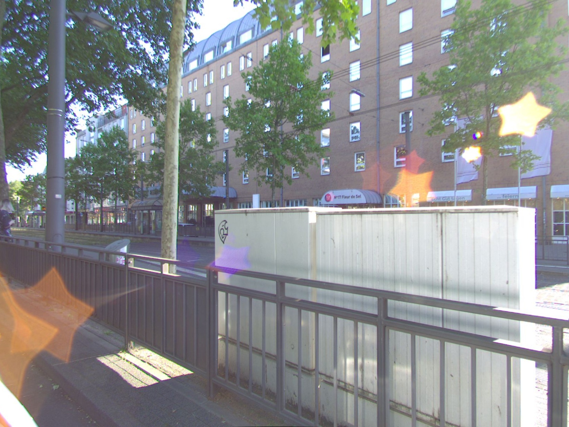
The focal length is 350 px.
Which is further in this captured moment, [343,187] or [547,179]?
[343,187]

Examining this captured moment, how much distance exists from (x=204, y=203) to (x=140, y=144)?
22213 millimetres

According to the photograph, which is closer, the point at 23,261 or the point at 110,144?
the point at 23,261

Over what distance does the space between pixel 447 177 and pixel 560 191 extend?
22.6ft

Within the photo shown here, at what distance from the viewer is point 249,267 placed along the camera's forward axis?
1226cm

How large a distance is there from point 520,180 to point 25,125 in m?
30.7

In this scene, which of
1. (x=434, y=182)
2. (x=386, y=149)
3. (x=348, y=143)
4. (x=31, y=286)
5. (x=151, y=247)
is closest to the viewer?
(x=31, y=286)

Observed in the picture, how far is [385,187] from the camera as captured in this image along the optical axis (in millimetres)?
30688

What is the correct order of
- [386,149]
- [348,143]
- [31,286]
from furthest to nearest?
[348,143] → [386,149] → [31,286]

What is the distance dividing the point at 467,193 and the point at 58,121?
26.5m

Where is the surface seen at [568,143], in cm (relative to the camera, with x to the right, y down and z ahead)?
(1781, -424, 2260)

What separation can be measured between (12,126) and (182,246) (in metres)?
11.4

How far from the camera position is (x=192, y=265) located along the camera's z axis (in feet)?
41.8

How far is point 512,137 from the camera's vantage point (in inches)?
525

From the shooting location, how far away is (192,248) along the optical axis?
21244mm

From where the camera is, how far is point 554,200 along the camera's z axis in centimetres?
2331

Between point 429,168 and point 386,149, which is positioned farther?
point 386,149

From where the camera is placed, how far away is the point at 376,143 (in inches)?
1234

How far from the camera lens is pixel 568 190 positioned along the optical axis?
878 inches

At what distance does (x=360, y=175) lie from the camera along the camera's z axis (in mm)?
32347

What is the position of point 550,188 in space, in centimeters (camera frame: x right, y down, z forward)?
(1704, -159, 2308)

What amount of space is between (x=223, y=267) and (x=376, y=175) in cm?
2231

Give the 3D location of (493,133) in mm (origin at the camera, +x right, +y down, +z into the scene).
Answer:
(7709, -2858, 13265)
